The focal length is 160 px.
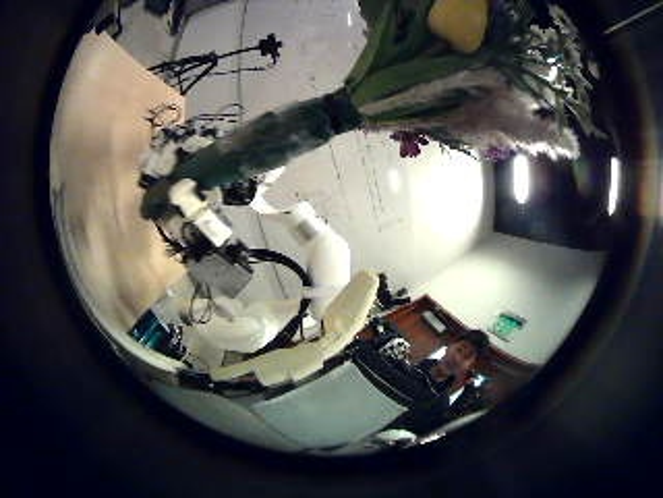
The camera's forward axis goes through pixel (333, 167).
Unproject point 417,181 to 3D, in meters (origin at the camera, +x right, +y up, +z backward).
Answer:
(0.730, -0.115, -1.270)

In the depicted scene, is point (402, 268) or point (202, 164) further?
point (402, 268)

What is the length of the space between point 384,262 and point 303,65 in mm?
1725

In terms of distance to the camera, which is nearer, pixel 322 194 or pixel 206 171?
pixel 206 171

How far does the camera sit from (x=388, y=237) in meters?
1.175

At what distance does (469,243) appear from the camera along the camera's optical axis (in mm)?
1339

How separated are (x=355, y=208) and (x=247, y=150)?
1.124 metres

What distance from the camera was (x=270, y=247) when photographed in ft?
3.484

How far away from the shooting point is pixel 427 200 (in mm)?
1281

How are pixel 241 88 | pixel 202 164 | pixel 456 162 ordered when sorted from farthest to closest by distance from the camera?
1. pixel 456 162
2. pixel 241 88
3. pixel 202 164

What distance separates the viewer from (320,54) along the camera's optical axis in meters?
1.117

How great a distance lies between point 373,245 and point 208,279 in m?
1.239

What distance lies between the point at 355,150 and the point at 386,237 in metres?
0.744

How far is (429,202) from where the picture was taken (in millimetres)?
1286

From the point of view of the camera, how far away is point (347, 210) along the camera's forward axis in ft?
3.727

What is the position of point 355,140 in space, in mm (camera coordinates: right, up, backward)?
(163, 216, -1181)

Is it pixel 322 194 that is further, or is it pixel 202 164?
pixel 322 194

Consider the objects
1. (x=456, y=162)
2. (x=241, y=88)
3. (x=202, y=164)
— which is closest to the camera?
(x=202, y=164)

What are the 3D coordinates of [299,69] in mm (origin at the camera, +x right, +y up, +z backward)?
(-268, 769, -1081)

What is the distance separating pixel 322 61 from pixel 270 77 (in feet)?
1.425

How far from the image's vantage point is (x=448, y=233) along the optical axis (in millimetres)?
1304

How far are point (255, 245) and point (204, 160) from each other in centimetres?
121.5

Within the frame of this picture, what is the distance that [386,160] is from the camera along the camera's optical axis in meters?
1.222
